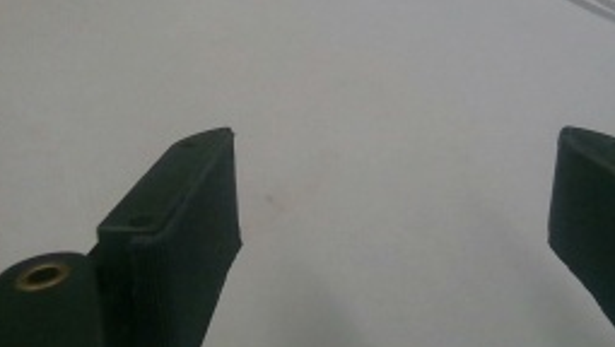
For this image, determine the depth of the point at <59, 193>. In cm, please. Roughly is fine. 19
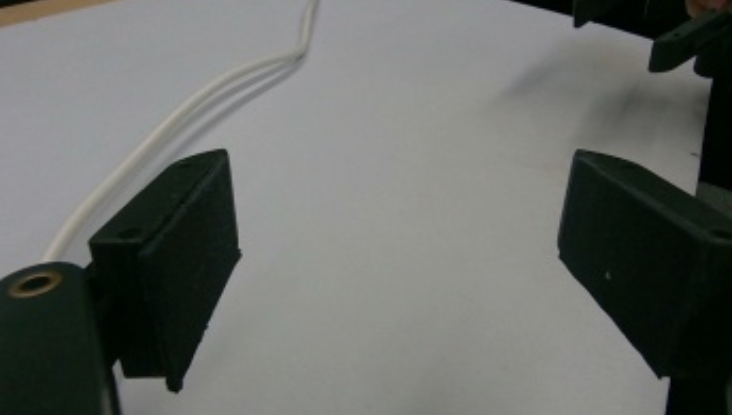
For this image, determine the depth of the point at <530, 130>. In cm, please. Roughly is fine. 33
